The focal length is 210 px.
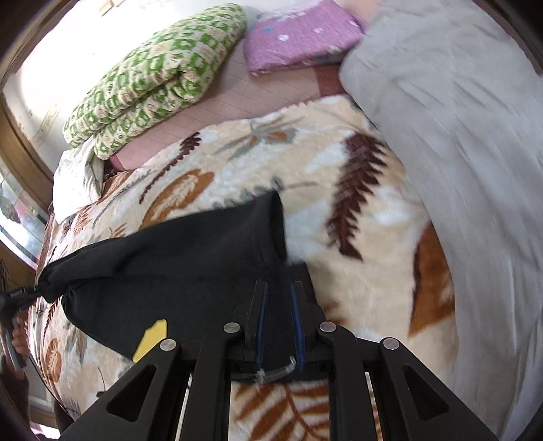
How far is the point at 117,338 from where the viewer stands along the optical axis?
18.2cm

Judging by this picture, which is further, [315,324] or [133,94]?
[133,94]

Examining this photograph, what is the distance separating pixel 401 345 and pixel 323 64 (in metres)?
0.468

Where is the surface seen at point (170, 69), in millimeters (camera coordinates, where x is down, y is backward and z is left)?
(-285, -244, 184)

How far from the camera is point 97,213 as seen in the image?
438mm

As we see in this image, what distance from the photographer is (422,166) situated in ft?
0.476

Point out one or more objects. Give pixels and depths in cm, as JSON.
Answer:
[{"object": "pants", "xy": [176, 271], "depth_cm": 20.8}]

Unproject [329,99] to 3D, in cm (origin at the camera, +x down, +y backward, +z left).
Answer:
(-27.6, -35.9, -10.8)

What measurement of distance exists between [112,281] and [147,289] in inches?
3.59

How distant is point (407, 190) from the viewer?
0.194 metres

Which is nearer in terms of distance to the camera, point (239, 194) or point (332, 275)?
point (332, 275)

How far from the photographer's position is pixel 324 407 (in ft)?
0.349

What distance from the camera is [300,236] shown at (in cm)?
20.1

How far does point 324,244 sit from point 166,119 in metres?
0.493

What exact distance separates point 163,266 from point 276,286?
0.142 metres

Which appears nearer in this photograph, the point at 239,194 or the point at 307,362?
the point at 307,362

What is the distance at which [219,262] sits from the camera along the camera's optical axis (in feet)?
0.643

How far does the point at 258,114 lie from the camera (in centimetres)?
41.6
